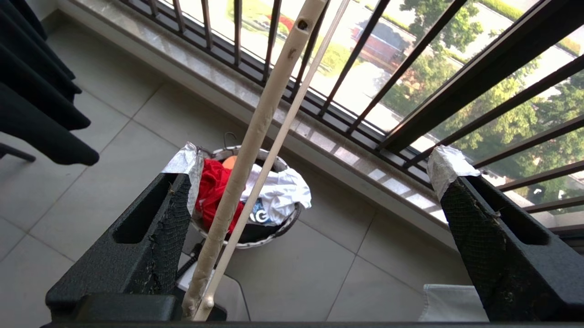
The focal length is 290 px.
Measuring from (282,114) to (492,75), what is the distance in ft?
2.290

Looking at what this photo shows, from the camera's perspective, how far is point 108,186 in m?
1.242

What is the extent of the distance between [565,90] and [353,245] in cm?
91.7

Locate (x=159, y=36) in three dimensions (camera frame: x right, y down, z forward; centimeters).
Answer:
(-54.3, -51.5, 118.2)

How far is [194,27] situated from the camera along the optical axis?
3.792ft

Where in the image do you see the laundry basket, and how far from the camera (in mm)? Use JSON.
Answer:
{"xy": [255, 242], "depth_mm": 960}

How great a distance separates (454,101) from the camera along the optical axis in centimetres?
79.2

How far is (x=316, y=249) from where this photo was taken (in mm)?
1291

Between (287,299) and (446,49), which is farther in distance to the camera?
(287,299)

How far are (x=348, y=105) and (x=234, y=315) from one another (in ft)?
2.636

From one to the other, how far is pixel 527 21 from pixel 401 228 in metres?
0.994

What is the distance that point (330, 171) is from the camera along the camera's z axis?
4.215ft

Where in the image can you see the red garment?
[215, 191]

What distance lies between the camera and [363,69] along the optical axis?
878 millimetres

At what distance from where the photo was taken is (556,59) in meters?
0.590

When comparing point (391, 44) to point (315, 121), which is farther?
point (315, 121)

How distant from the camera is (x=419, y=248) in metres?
1.357

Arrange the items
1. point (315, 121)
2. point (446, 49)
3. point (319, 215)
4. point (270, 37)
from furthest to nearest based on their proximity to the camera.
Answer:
1. point (319, 215)
2. point (315, 121)
3. point (270, 37)
4. point (446, 49)

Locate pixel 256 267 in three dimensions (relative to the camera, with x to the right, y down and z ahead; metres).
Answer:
(-0.161, 0.425, 1.238)
